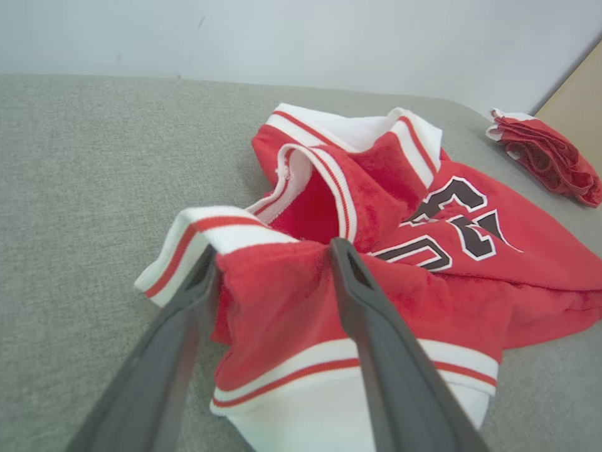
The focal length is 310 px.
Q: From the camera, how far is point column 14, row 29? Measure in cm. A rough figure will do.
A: 34 cm
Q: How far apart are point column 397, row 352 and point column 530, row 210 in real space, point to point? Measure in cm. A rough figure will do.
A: 28 cm
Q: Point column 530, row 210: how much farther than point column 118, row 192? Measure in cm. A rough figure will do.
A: 11 cm
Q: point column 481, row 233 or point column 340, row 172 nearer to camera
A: Point column 340, row 172
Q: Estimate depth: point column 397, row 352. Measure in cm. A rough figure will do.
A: 7 cm
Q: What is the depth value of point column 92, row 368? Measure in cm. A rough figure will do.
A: 11 cm
